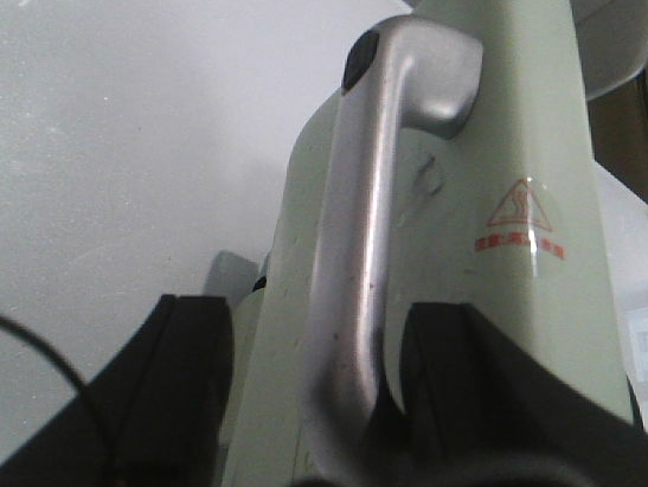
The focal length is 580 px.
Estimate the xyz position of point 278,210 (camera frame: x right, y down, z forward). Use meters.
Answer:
(-0.032, -0.023, 0.409)

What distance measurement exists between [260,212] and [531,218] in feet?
0.872

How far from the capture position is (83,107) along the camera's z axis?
333 millimetres

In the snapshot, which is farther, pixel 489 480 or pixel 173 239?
pixel 173 239

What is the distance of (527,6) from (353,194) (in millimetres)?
105

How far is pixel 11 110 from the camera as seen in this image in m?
0.306

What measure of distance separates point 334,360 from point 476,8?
0.145 meters

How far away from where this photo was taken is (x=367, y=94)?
159 mm

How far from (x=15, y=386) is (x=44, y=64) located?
0.175 meters

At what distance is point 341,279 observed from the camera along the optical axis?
0.131 m

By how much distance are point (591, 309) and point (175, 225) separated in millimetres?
261

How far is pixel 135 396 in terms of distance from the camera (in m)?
0.085

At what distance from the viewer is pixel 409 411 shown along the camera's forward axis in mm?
103

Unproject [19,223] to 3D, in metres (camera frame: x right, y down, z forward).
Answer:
(-0.153, -0.010, 0.294)

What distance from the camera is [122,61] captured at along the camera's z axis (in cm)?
35.9

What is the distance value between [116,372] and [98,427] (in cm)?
1.2

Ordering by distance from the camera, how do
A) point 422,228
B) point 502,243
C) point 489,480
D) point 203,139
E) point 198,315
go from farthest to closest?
point 203,139
point 422,228
point 502,243
point 198,315
point 489,480

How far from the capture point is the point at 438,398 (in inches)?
3.53

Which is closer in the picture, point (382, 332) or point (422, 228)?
point (382, 332)

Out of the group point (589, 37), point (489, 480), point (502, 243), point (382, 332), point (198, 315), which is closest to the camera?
point (489, 480)

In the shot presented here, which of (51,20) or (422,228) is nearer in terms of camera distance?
(422,228)

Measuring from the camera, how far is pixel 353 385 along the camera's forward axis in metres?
0.117

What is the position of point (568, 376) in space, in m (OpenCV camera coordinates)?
(0.054, 0.029, 0.131)
